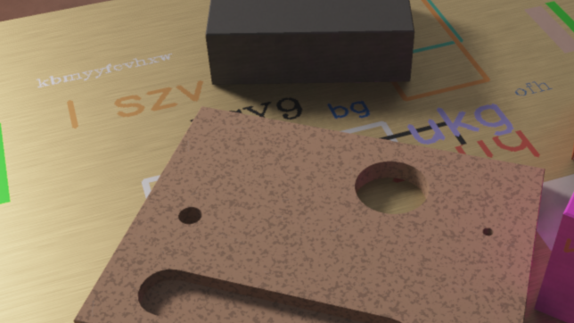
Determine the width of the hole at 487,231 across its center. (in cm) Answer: About 0.5 cm
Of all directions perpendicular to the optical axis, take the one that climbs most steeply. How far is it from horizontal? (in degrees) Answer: About 47 deg
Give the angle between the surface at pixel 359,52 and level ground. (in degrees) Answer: About 90 deg
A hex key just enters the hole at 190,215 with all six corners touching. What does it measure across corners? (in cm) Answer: About 1.2 cm
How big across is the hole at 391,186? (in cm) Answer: About 3.8 cm
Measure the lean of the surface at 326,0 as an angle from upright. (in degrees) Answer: About 90 deg
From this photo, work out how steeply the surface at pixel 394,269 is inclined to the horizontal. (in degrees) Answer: About 0 deg
